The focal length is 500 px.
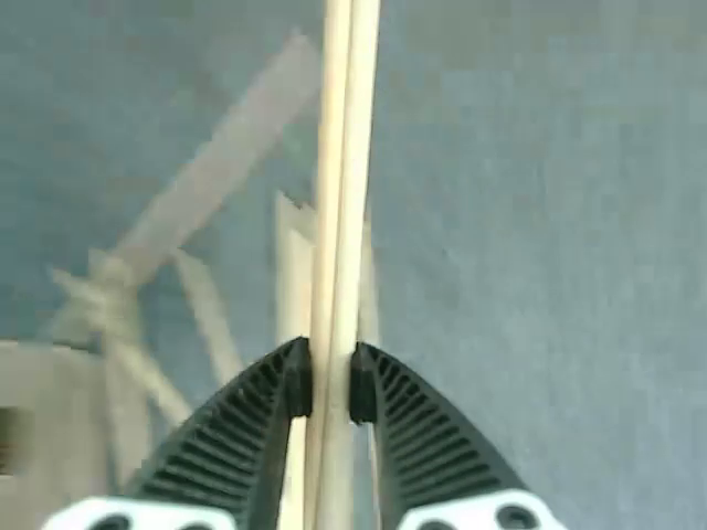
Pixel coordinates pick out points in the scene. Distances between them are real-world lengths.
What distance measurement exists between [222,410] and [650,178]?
24.9 cm

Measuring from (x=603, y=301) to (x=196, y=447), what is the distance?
0.214 meters

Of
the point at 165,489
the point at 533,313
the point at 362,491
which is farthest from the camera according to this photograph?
the point at 533,313

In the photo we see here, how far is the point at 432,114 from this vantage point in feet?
0.860

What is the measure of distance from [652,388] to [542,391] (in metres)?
0.052

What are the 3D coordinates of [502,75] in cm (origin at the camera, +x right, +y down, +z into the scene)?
(7.3, -10.2, 26.8)

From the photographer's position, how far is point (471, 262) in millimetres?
246

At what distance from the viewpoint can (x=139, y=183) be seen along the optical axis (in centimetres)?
24.8

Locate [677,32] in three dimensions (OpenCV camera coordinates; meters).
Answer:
(0.174, -0.131, 0.278)

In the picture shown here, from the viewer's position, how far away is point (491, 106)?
10.41 inches

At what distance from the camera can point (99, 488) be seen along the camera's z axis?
0.216 m

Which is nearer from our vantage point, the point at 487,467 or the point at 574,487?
the point at 487,467

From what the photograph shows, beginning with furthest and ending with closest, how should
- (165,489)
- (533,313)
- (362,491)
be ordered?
(533,313)
(362,491)
(165,489)

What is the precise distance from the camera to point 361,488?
0.215m

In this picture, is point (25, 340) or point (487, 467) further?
point (25, 340)

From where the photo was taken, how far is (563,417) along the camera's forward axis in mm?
231

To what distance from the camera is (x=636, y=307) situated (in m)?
0.244

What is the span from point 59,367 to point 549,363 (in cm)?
22.6

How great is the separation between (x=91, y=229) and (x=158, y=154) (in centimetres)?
4.9

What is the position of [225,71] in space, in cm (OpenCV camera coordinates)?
(-7.4, -10.2, 26.2)

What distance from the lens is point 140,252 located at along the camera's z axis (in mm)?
241

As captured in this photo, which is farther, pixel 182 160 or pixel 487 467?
pixel 182 160

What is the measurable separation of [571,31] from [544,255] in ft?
0.424
